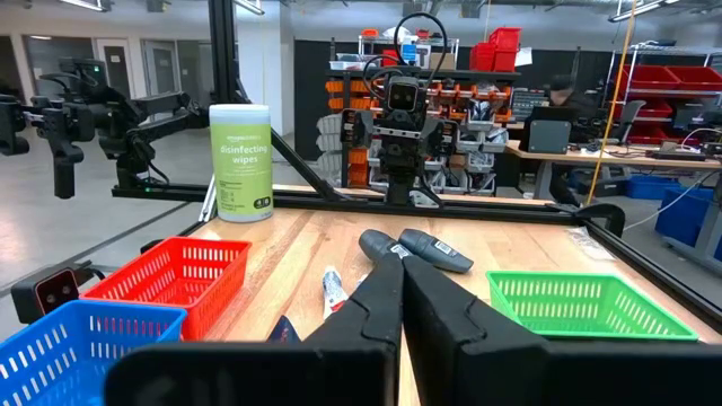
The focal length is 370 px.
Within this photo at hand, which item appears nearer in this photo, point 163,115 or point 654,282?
point 654,282

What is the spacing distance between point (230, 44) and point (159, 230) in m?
2.265

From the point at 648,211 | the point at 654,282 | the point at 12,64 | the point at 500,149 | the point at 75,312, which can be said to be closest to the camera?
the point at 75,312

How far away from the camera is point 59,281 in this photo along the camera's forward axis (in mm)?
377

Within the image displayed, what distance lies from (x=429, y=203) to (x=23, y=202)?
362.4cm

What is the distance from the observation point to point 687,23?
418.0 centimetres

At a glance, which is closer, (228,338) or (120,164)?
(228,338)

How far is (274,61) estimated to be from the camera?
440.4 cm

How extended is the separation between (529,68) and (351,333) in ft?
15.712

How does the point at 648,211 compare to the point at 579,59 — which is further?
the point at 579,59

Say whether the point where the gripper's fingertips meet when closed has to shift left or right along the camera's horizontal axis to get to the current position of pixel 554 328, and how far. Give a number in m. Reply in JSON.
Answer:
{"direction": "right", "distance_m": 0.205}

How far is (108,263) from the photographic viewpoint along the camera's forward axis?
208.4 cm

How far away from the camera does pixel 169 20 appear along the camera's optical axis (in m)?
4.259

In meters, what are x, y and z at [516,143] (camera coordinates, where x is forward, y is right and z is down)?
(2.457, 1.042, -0.416)

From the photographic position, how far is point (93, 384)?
311mm

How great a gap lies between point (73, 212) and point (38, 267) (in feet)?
3.168

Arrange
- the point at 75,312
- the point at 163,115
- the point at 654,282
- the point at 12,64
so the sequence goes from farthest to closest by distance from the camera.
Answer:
the point at 12,64 > the point at 163,115 > the point at 654,282 > the point at 75,312

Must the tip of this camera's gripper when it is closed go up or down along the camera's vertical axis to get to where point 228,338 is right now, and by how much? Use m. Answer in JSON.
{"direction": "down", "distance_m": 0.116}

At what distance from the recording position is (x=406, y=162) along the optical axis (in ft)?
2.349

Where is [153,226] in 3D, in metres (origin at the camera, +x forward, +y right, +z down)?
(2.638, -1.512, 0.150)

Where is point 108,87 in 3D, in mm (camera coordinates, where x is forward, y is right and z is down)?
(667, -467, -218)

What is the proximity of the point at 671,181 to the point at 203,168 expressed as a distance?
14.068 ft

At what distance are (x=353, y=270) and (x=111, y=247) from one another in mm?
2385

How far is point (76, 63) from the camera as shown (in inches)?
23.99

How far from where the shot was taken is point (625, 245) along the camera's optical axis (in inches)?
24.20

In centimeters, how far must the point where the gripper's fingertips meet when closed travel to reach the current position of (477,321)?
4.7

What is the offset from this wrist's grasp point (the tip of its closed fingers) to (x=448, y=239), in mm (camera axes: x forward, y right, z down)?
(534, 142, 42)
